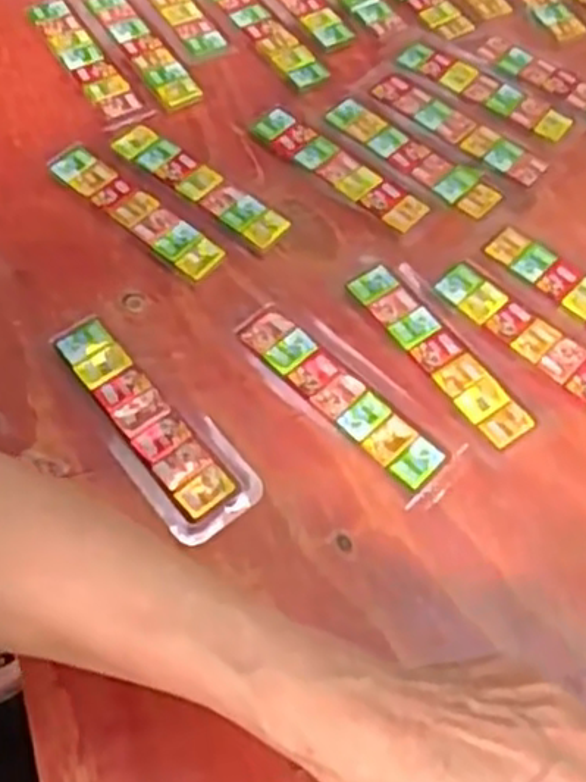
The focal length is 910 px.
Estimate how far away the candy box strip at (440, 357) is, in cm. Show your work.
Edge pixels: (361, 271), (518, 440)
True span ≈ 11.8 cm
Span in the image = √((518 - 361)² + (440 - 271)²) = 231 px
Depth = focal length × true span / span in the image = 910 × 11.8 / 231 = 46.5 cm
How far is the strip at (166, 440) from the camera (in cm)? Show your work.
Edge pixels: (77, 323), (229, 525)
True span ≈ 12.2 cm
Span in the image = √((229 - 77)² + (525 - 323)²) = 253 px
Depth = focal length × true span / span in the image = 910 × 12.2 / 253 = 43.9 cm
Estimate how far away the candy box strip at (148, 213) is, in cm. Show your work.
Edge pixels: (56, 155), (213, 271)
True span ≈ 11.0 cm
Span in the image = √((213 - 56)² + (271 - 155)²) = 195 px
Depth = focal length × true span / span in the image = 910 × 11.0 / 195 = 51.3 cm
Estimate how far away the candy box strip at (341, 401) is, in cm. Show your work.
Edge pixels: (249, 318), (433, 481)
True span ≈ 12.2 cm
Span in the image = √((433 - 249)² + (481 - 318)²) = 246 px
Depth = focal length × true span / span in the image = 910 × 12.2 / 246 = 45.1 cm
